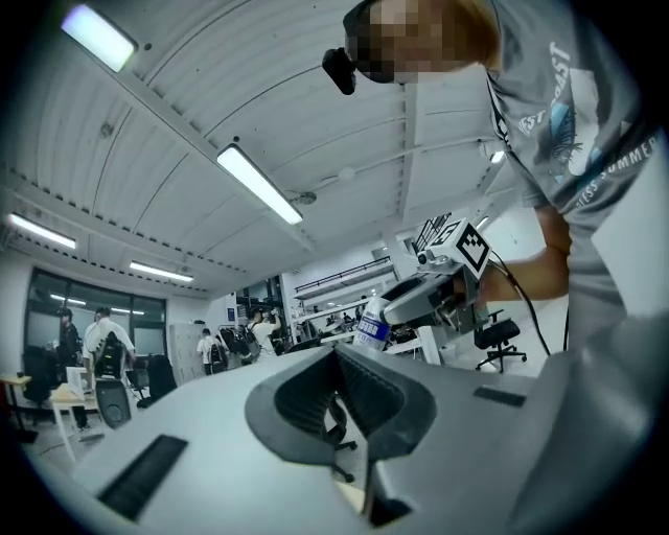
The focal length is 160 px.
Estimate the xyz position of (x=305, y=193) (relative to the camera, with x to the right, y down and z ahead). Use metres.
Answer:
(-0.410, -1.081, 2.162)

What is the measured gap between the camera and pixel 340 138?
1531mm

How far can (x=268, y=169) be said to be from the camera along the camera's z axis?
1.594 m

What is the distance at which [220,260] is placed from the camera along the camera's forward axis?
2.846 metres

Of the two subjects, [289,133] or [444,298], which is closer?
[444,298]

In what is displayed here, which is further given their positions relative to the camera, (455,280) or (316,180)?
(316,180)

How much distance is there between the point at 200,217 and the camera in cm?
174.4

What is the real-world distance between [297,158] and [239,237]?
1.695 meters

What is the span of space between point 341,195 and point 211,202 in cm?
193.9

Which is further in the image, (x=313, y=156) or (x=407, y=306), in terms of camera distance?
(x=313, y=156)

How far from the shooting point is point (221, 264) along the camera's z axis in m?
2.987

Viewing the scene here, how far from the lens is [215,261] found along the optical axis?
9.216ft

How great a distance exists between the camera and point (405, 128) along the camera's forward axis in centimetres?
151.8

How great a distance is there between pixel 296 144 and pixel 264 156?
36.3cm

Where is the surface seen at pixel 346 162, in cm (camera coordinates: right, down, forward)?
(17.3, -143.0, 190.3)

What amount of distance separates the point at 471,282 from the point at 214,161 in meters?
1.620

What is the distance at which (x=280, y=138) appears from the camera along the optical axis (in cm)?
130.5

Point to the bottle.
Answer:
(373, 322)
